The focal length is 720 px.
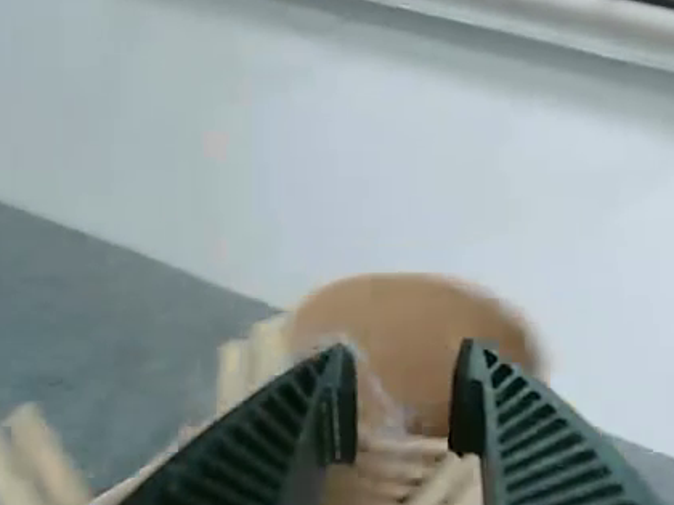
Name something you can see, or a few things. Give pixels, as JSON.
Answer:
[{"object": "cup", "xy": [405, 307]}]

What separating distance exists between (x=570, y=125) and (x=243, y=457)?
1.250 ft

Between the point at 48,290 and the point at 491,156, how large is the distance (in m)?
0.335

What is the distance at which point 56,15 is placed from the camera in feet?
1.963

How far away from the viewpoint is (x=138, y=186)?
2.016ft

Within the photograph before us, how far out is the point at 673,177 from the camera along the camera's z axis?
1.341 feet

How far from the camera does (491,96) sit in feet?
1.473

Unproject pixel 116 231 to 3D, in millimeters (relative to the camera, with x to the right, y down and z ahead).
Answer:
(-186, -18, 641)

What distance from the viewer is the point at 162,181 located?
60.1cm

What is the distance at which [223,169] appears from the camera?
1.867 feet

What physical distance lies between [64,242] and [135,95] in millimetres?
140

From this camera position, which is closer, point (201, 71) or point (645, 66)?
point (645, 66)

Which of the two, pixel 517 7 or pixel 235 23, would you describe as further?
pixel 235 23

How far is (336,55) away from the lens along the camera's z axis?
19.41 inches

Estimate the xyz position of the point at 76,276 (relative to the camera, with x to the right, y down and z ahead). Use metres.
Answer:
(-0.198, 0.018, 0.581)

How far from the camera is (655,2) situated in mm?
377

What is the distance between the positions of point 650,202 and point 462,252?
0.426 ft
